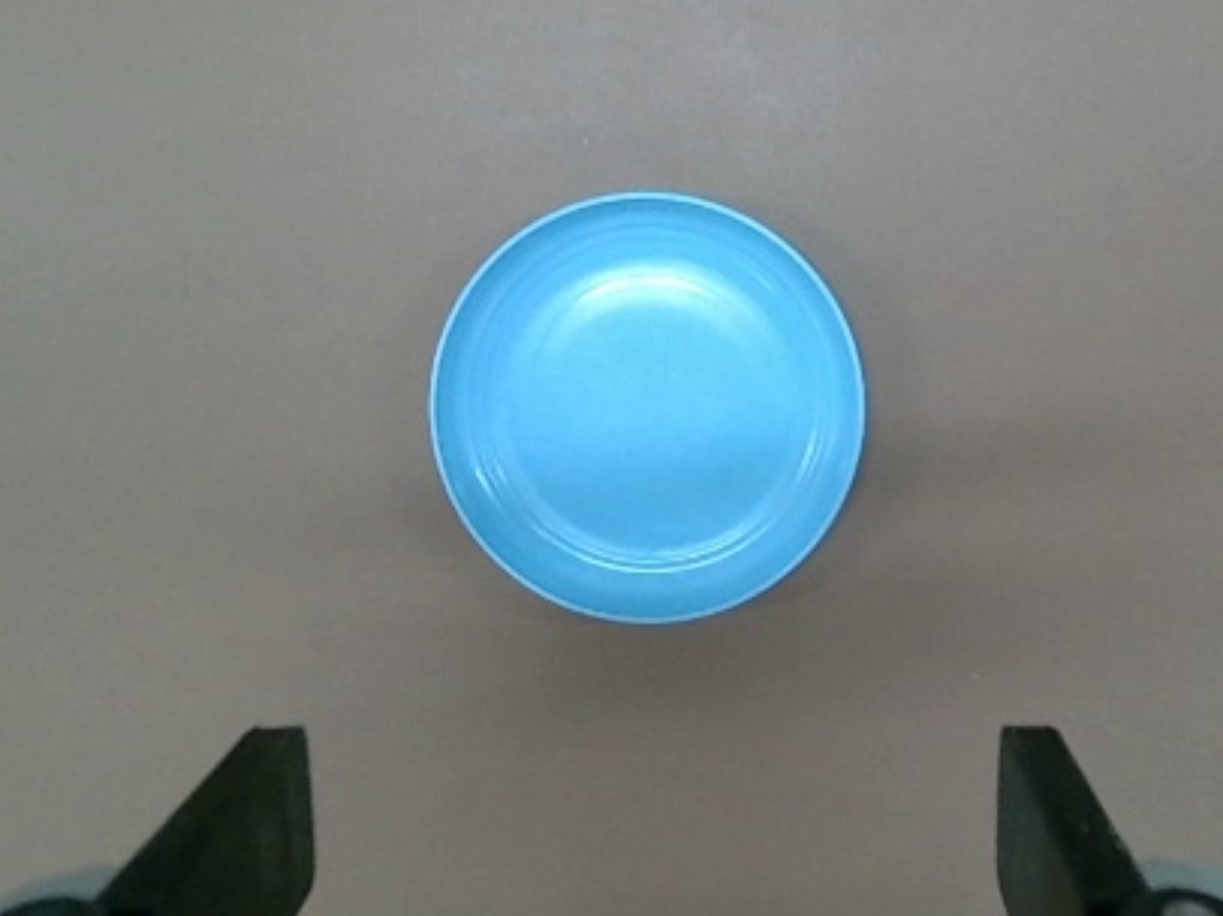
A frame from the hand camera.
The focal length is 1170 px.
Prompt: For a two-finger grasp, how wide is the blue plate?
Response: 19.6 centimeters

